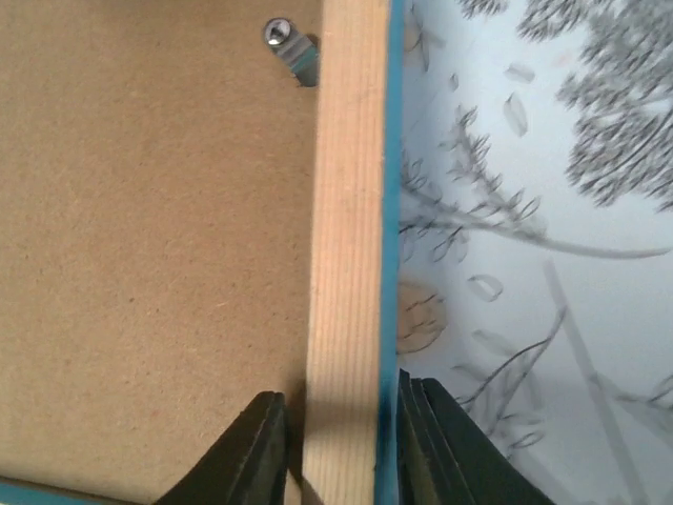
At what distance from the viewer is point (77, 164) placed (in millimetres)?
118

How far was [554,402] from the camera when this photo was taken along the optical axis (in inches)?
3.68

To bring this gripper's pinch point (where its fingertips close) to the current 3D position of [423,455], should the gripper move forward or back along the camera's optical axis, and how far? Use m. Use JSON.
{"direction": "back", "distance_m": 0.026}

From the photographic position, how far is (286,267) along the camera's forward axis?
4.07 inches

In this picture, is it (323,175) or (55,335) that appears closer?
(323,175)

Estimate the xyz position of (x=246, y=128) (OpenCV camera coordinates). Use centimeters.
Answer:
(-2.2, -3.0, 10.9)

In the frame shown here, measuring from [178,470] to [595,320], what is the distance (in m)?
0.099

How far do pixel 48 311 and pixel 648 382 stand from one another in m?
0.139

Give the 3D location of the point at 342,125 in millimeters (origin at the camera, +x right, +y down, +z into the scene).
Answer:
(1, -25, 91)

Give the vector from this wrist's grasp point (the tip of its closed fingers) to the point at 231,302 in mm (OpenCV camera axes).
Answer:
(-25, -23, 10)

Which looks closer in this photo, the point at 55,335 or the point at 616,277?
the point at 616,277

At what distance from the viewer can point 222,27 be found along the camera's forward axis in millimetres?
114

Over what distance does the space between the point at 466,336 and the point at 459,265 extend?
16mm

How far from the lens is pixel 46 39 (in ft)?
0.409

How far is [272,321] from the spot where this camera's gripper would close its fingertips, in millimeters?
26

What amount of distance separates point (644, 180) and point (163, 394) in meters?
0.116

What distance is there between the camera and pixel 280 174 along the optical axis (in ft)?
0.348

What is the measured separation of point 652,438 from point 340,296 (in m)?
0.067

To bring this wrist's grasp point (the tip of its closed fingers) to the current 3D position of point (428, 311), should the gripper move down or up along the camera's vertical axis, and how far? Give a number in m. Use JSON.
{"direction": "up", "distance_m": 0.021}

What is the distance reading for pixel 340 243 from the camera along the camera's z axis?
3.49 inches

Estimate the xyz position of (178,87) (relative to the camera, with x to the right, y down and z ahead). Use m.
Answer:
(-0.040, -0.042, 0.114)

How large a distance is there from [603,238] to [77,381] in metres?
0.126

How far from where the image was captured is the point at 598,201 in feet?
0.313

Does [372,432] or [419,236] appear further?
[419,236]

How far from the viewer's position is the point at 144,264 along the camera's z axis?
0.362 feet
